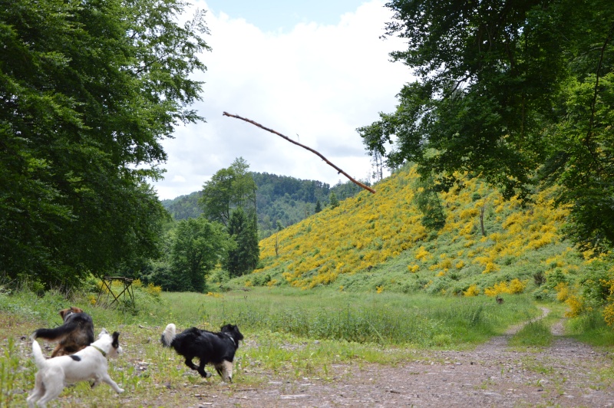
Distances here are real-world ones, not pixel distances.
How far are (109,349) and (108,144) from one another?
476 inches

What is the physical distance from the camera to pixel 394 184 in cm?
6475

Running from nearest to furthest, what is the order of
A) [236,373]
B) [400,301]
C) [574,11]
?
[236,373], [574,11], [400,301]

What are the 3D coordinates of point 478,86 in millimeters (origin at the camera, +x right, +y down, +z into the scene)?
(4437, -3047, 11461)

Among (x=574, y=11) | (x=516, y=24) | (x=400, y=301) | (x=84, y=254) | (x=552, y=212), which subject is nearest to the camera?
(x=574, y=11)

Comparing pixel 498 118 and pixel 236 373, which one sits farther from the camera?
pixel 498 118

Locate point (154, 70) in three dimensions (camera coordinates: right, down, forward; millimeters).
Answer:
(-6748, -5932, 19625)

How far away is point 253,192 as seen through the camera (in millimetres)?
76812

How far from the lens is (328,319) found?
1390 cm

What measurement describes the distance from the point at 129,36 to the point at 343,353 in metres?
17.2

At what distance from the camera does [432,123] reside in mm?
12000

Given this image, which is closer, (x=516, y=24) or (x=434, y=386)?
(x=434, y=386)

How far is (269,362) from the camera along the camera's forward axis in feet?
26.0

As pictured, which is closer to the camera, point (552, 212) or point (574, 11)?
point (574, 11)

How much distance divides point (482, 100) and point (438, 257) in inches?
1137

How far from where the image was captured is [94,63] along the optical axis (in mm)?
14609

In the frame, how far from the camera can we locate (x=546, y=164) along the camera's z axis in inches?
763

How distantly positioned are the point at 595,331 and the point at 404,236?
31.8m

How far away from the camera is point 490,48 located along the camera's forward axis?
37.6 ft

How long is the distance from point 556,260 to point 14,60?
28.9 metres

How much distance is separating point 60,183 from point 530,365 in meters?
13.8

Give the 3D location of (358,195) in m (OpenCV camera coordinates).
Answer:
(7.83, -1.33, 67.00)

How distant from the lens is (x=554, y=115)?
13.1m
